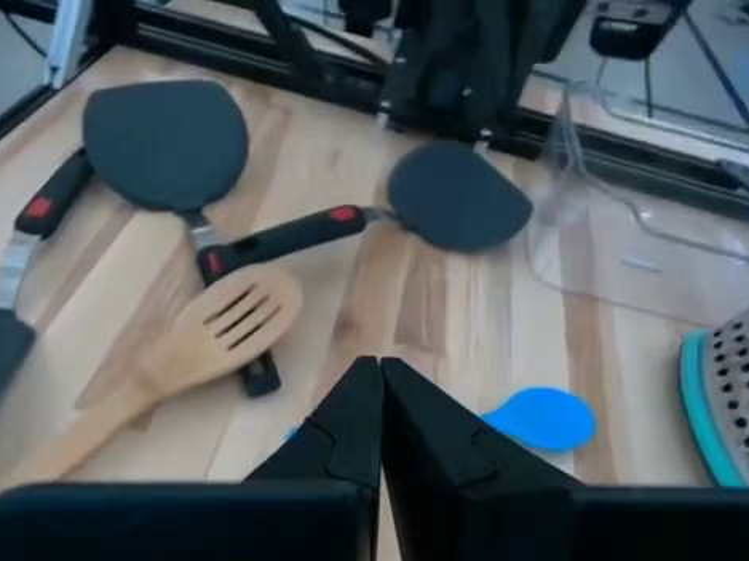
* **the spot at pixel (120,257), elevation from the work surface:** 0.0 inches.
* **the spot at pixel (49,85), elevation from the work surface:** 0.0 inches.
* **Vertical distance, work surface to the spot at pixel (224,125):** 1.6 inches.
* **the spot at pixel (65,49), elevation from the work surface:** 0.9 inches.
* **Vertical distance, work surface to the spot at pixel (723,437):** 1.1 inches.
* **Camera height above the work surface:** 11.7 inches.
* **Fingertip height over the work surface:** 8.1 inches.
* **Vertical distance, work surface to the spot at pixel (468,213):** 0.6 inches.
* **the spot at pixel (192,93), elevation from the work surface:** 2.2 inches.
